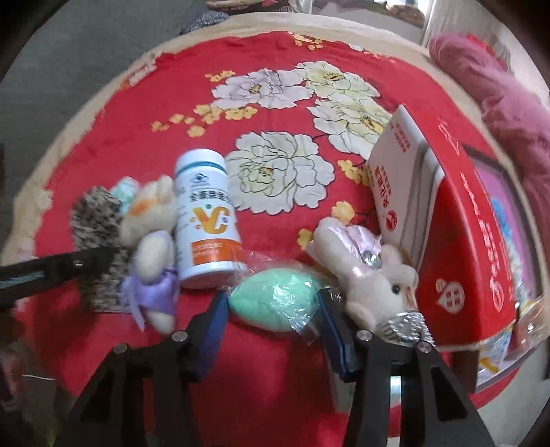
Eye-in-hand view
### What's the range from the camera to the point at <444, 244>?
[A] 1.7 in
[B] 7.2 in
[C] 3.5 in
[C]

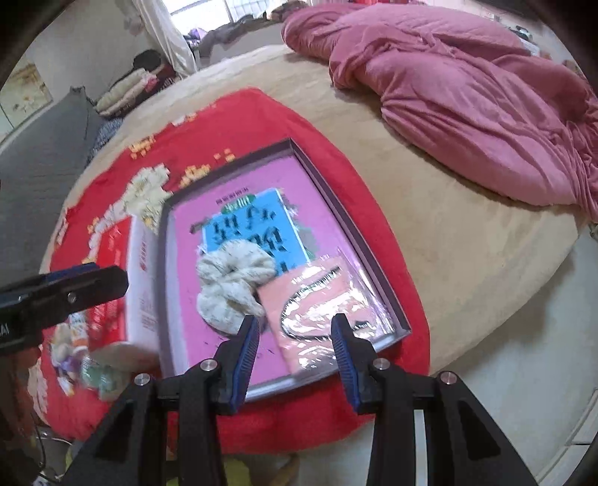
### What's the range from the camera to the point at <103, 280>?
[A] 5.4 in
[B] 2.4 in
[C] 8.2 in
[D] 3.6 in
[D]

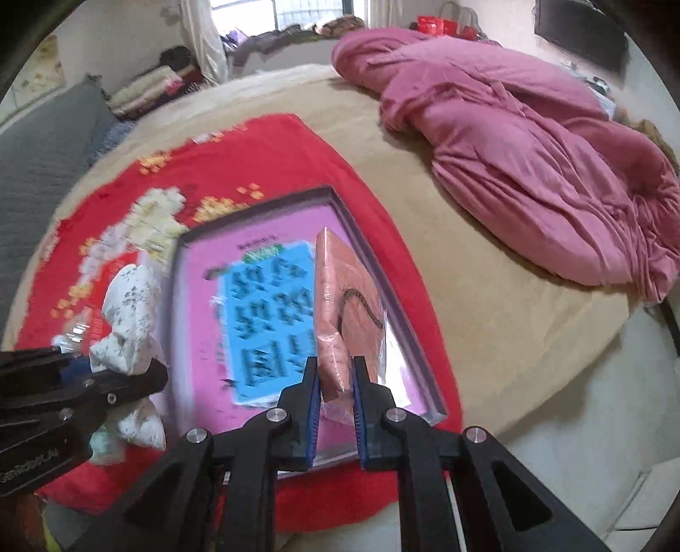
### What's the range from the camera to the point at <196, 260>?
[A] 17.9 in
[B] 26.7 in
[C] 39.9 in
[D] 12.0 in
[D]

